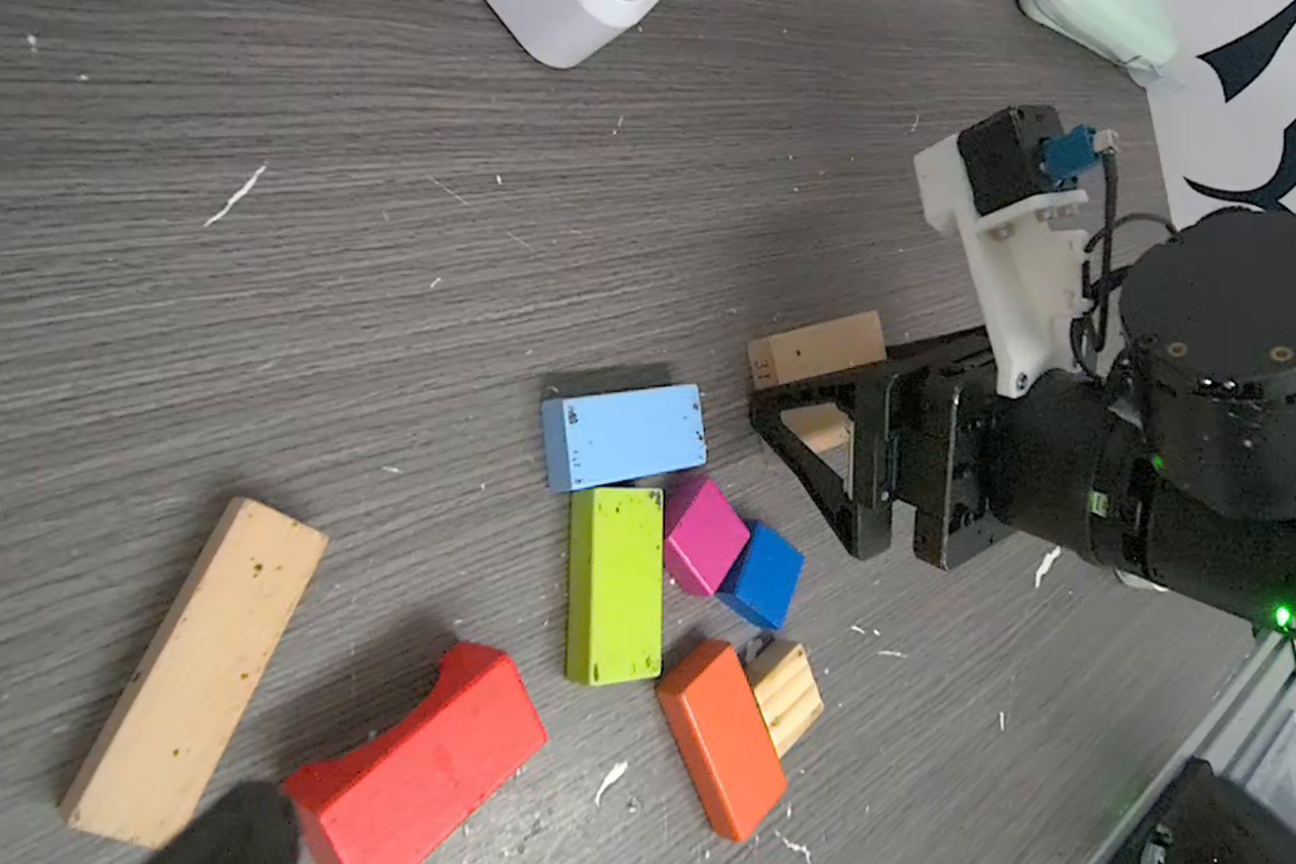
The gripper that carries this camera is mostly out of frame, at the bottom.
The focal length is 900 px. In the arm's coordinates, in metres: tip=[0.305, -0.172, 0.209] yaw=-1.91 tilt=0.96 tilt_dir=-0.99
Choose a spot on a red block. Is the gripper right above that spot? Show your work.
Red block: pixel (380, 802)
Spot straight below the gripper: (233, 679)
Error right in the picture: about 0.034 m
Error up in the picture: about -0.029 m
Picture right, in the arm's axes = (cos(yaw), sin(yaw)) = (cos(-1.91), sin(-1.91)) = (-0.333, -0.943)
Picture up, in the arm's axes = (-sin(yaw), cos(yaw)) = (0.943, -0.333)
Move = error right * picture right + error up * picture up = 0.034 * (-0.333, -0.943) + (-0.029) * (0.943, -0.333) = (-0.039, -0.022) m
Target = tip + move = (0.305, -0.172) + (-0.039, -0.022) = (0.266, -0.194) m
Length of the move = sqrt((-0.039)^2 + (-0.022)^2) = 0.045 m
Lined up (within 0.02 m)? 0.045 >= 0.02, so no
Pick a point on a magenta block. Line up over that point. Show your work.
Magenta block: pixel (704, 533)
Spot straight below the gripper: (233, 679)
Error right in the picture: about 0.154 m
Error up in the picture: about 0.035 m
Picture right, in the arm's axes = (cos(yaw), sin(yaw)) = (cos(-1.91), sin(-1.91)) = (-0.333, -0.943)
Picture up, in the arm's axes = (-sin(yaw), cos(yaw)) = (0.943, -0.333)
Move = error right * picture right + error up * picture up = 0.154 * (-0.333, -0.943) + 0.035 * (0.943, -0.333) = (-0.018, -0.157) m
Target = tip + move = (0.305, -0.172) + (-0.018, -0.157) = (0.287, -0.329) m
Length of the move = sqrt((-0.018)^2 + (-0.157)^2) = 0.158 m
Lined up before the move (within 0.02 m)? 0.158 >= 0.02, so no
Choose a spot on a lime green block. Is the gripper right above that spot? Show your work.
Lime green block: pixel (614, 628)
Spot straight below the gripper: (233, 679)
Error right in the picture: about 0.116 m
Error up in the picture: about 0.006 m
Picture right, in the arm's axes = (cos(yaw), sin(yaw)) = (cos(-1.91), sin(-1.91)) = (-0.333, -0.943)
Picture up, in the arm's axes = (-sin(yaw), cos(yaw)) = (0.943, -0.333)
Move = error right * picture right + error up * picture up = 0.116 * (-0.333, -0.943) + 0.006 * (0.943, -0.333) = (-0.033, -0.111) m
Target = tip + move = (0.305, -0.172) + (-0.033, -0.111) = (0.272, -0.283) m
Length of the move = sqrt((-0.033)^2 + (-0.111)^2) = 0.116 m
Lined up (within 0.02 m)? 0.116 >= 0.02, so no
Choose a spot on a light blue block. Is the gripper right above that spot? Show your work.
Light blue block: pixel (614, 437)
Spot straight below the gripper: (233, 679)
Error right in the picture: about 0.111 m
Error up in the picture: about 0.066 m
Picture right, in the arm's axes = (cos(yaw), sin(yaw)) = (cos(-1.91), sin(-1.91)) = (-0.333, -0.943)
Picture up, in the arm's axes = (-sin(yaw), cos(yaw)) = (0.943, -0.333)
Move = error right * picture right + error up * picture up = 0.111 * (-0.333, -0.943) + 0.066 * (0.943, -0.333) = (0.025, -0.127) m
Target = tip + move = (0.305, -0.172) + (0.025, -0.127) = (0.330, -0.299) m
Length of the move = sqrt(0.025^2 + (-0.127)^2) = 0.129 m
Lined up (within 0.02 m)? 0.129 >= 0.02, so no
